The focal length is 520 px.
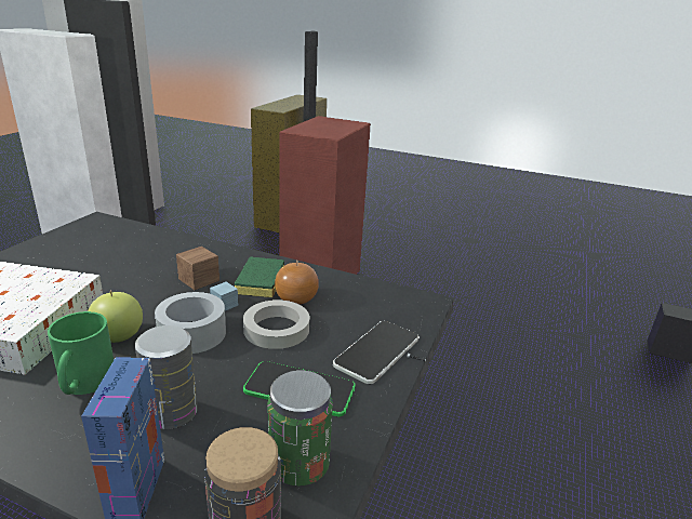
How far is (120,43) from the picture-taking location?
5.822 feet

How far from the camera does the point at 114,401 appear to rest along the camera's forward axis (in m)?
0.49

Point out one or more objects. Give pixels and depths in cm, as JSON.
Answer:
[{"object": "cube", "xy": [226, 294], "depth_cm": 91.2}, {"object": "sponge", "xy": [258, 277], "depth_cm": 98.9}, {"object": "can", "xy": [171, 373], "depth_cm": 62.7}]

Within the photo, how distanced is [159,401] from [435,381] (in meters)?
1.56

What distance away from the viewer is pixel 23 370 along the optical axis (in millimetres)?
740

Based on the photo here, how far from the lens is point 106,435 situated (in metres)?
0.49

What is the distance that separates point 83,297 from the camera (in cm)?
85.9

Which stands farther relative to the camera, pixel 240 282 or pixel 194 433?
pixel 240 282

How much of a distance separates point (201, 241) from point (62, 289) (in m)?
0.36

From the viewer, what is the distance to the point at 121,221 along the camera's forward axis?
49.20 inches

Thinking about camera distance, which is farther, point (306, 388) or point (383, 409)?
point (383, 409)

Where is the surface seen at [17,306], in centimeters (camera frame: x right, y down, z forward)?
(-50.7, 7.3, 79.5)

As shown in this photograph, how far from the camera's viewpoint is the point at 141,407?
0.53 meters

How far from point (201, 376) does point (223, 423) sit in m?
0.10

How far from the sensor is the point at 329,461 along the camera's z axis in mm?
622

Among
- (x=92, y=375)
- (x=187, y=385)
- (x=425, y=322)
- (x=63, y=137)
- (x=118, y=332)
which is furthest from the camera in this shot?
(x=63, y=137)

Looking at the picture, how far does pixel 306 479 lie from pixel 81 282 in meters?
0.53

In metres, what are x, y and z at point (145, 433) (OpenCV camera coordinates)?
(-0.213, 0.184, 0.548)
